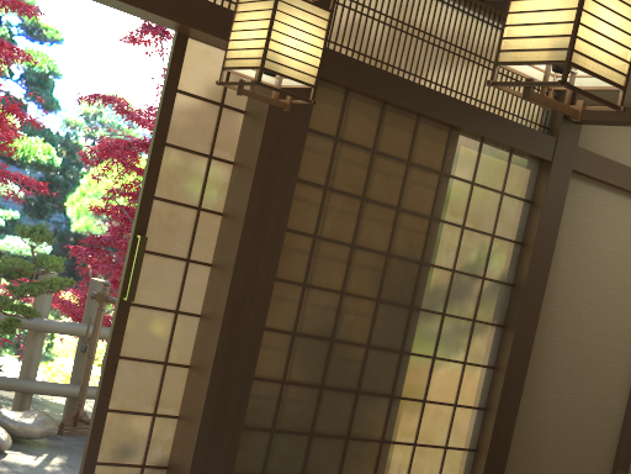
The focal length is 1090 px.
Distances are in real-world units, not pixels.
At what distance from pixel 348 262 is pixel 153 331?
1.12 meters

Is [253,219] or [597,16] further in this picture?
[253,219]

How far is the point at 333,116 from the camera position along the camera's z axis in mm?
5483

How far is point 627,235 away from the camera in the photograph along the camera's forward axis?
7051 mm

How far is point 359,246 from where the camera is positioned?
223 inches

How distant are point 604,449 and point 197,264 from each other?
340 centimetres

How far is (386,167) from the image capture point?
573 centimetres

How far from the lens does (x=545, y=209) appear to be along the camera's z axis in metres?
6.41

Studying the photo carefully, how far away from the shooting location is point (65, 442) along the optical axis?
6936 millimetres

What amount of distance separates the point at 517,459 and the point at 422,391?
975 mm

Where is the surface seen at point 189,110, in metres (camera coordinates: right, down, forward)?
(-0.58, -0.58, 5.09)

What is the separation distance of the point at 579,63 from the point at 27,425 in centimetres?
495

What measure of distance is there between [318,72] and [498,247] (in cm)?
312

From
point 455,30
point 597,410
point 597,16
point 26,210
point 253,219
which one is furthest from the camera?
point 26,210

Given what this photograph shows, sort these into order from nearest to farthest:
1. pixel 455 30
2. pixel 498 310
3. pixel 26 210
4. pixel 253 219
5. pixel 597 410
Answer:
pixel 253 219 < pixel 455 30 < pixel 498 310 < pixel 597 410 < pixel 26 210

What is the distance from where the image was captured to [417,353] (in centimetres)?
603

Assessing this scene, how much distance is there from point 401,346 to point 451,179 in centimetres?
96

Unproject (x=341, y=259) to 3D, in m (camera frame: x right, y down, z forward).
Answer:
(0.14, 0.12, 5.62)

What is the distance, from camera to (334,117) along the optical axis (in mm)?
5487

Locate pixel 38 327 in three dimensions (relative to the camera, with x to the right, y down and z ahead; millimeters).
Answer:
(-1883, 617, 7412)

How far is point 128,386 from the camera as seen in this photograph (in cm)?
505

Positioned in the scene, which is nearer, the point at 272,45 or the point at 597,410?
the point at 272,45

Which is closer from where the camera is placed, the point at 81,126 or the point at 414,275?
the point at 414,275
